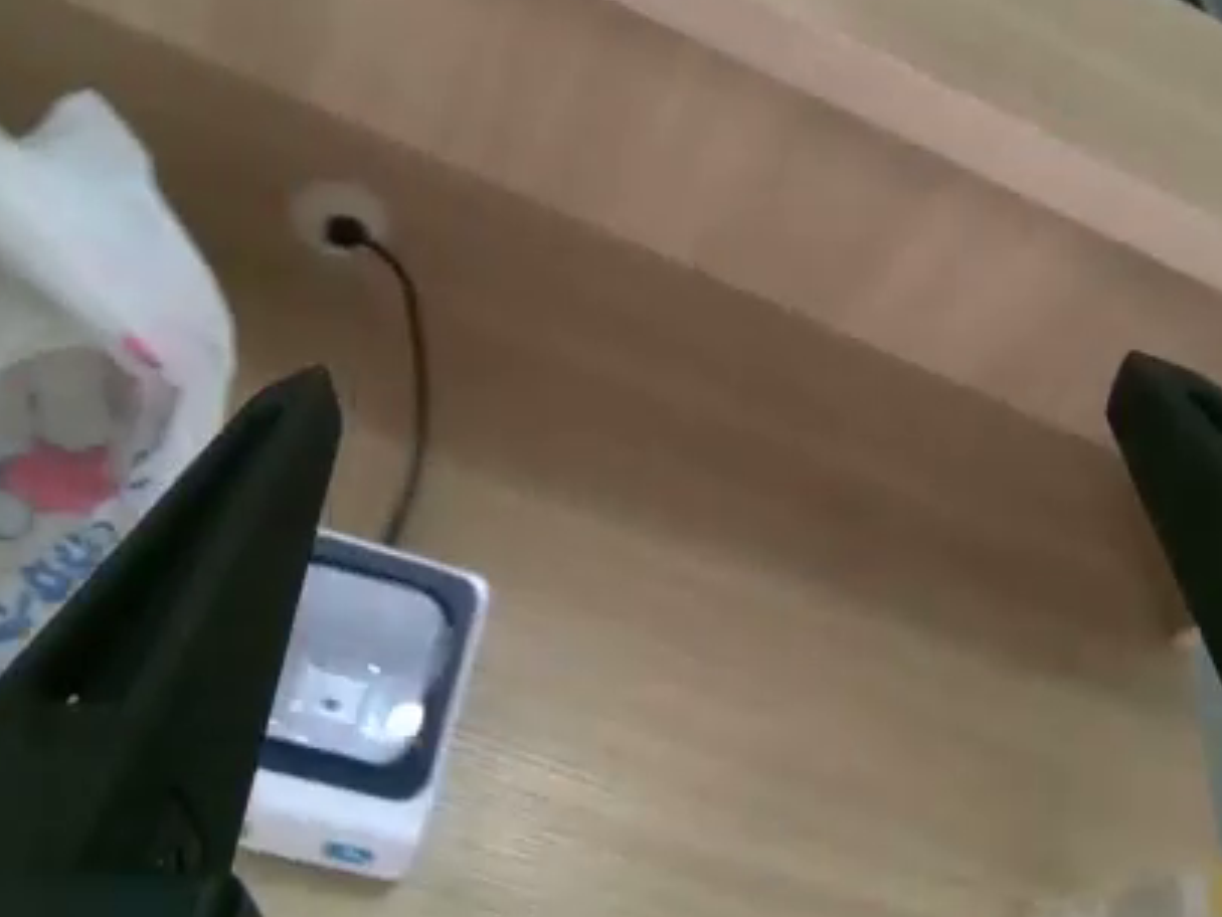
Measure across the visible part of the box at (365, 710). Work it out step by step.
Physical span ≈ 12.4 cm
Endpoints: (324, 863), (407, 557)
Span in the image = √((407 − 324)² + (863 − 557)²) = 317 px
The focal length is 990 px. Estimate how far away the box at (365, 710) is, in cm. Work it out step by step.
Depth = focal length × physical span / span in the image = 990 × 12.4 / 317 = 38.7 cm
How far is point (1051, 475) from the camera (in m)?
0.701
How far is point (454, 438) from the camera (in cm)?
52.4
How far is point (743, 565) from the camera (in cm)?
56.2
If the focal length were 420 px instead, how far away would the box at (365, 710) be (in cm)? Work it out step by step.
Depth = focal length × physical span / span in the image = 420 × 12.4 / 317 = 16.4 cm
